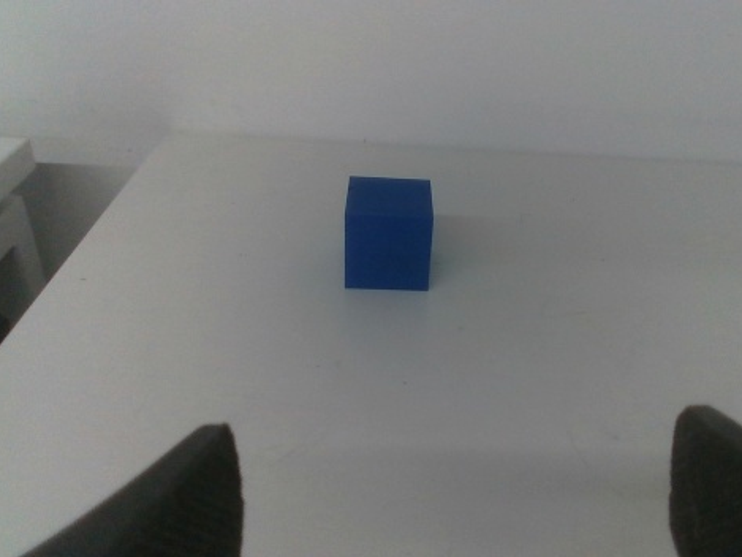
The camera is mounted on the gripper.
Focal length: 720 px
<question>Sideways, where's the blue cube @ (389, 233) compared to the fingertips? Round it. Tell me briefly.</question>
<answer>3 cm to the left.</answer>
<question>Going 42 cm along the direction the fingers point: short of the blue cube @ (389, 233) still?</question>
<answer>no</answer>
